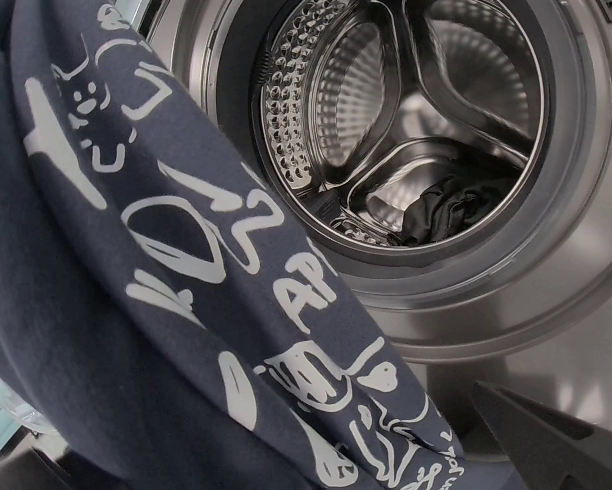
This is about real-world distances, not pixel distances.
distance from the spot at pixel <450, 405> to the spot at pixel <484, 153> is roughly thirty-nine centimetres
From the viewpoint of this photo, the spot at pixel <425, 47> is thirty centimetres away.
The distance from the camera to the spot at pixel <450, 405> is twenty centimetres.
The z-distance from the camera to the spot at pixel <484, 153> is thirty-one centimetres.
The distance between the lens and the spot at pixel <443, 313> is seventeen centimetres.
